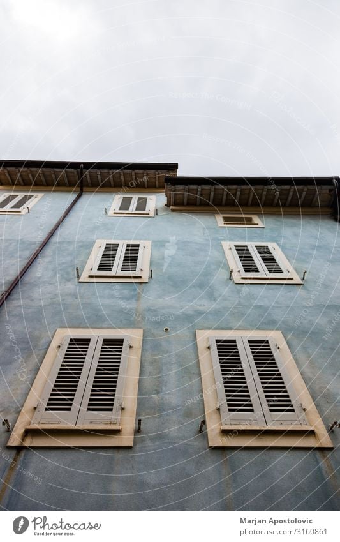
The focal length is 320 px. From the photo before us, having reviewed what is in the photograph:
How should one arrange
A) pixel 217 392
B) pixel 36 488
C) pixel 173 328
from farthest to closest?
pixel 173 328 > pixel 217 392 > pixel 36 488

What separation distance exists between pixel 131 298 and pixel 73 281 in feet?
6.12

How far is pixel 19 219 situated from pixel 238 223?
8.68 meters

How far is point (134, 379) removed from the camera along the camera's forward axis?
257 inches

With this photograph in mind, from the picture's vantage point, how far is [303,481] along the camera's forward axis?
5.04 metres

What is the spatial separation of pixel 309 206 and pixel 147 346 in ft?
33.8

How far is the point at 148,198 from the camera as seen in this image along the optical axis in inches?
584

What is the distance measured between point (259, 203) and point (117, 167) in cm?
687

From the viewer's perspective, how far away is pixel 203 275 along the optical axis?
972cm

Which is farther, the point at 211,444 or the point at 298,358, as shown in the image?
the point at 298,358

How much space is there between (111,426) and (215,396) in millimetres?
2018

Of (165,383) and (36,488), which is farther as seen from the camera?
(165,383)

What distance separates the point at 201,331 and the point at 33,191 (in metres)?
11.9

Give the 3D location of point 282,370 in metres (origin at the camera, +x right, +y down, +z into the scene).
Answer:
(2.36, 2.08, 6.78)

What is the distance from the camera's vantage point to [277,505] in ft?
15.6

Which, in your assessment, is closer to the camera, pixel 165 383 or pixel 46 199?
pixel 165 383

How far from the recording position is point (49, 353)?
23.1 feet

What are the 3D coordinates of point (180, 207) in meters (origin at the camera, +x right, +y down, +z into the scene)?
(0.44, -2.70, 13.86)

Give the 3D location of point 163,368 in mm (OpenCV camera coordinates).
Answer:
(-134, 2043, 6781)

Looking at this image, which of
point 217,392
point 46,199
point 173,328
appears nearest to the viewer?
point 217,392

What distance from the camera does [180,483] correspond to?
500cm

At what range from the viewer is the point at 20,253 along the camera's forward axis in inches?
412

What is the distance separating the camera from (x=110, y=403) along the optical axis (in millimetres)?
6113
